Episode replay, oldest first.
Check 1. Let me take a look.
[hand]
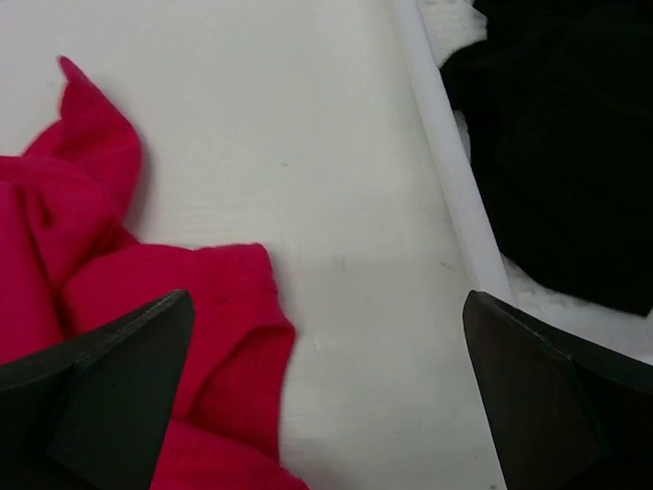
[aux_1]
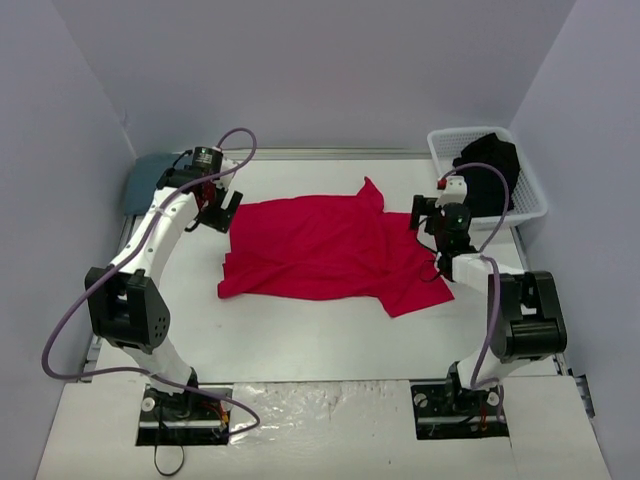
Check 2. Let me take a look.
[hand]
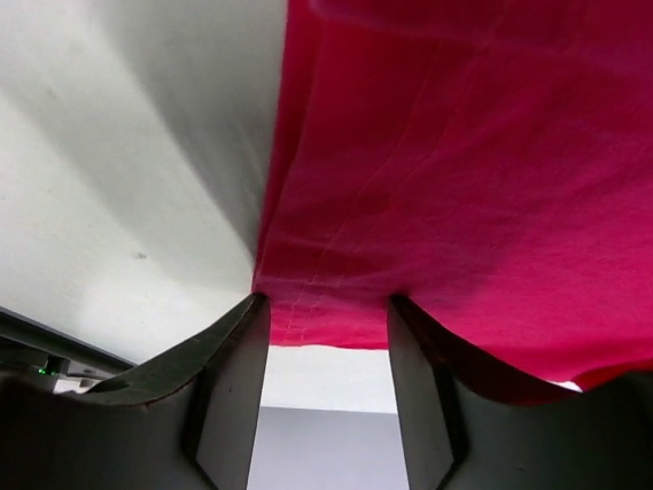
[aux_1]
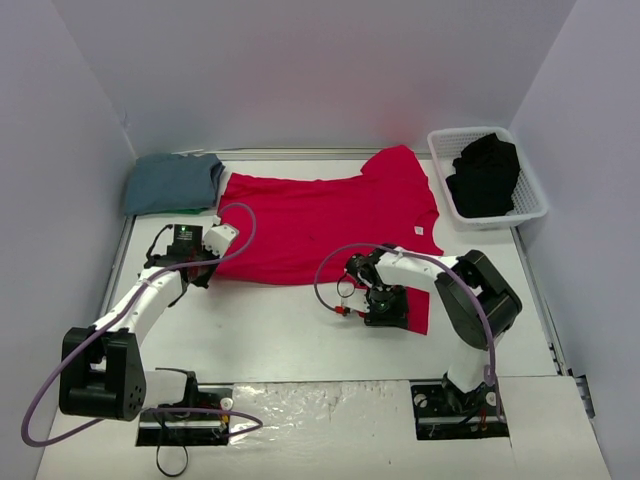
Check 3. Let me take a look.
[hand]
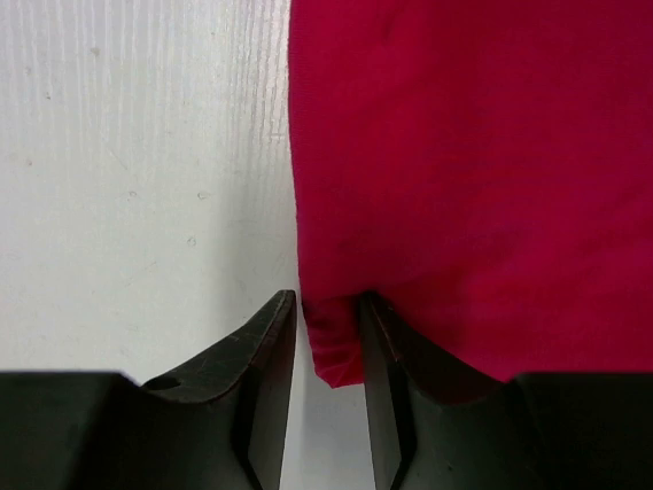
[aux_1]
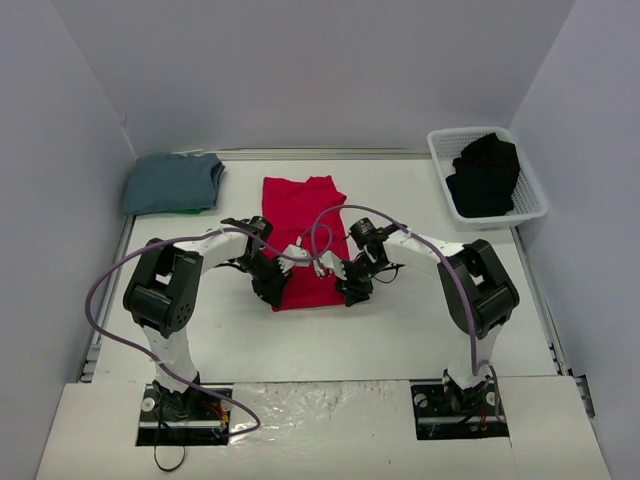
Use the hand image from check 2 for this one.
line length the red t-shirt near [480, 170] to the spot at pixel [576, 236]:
3.6 cm
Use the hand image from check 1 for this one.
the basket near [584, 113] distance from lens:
24.9 cm
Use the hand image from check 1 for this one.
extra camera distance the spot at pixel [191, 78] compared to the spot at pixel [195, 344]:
8.9 cm
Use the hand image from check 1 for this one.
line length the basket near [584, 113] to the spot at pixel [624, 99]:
2.3 cm
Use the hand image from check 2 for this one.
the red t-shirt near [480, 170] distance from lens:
8.0 cm
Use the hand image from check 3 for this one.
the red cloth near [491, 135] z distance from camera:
13.9 cm
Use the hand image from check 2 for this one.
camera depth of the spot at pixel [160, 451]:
5.8 cm
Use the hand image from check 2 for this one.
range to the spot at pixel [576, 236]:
10.0 cm
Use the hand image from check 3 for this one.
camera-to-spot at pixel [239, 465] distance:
6.4 cm
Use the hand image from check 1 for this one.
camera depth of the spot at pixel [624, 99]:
24.7 cm
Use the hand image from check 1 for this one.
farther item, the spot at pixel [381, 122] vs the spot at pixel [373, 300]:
The spot at pixel [381, 122]
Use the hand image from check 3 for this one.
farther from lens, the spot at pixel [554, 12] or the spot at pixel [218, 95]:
The spot at pixel [218, 95]
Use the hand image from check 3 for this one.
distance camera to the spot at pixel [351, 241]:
15.0 cm
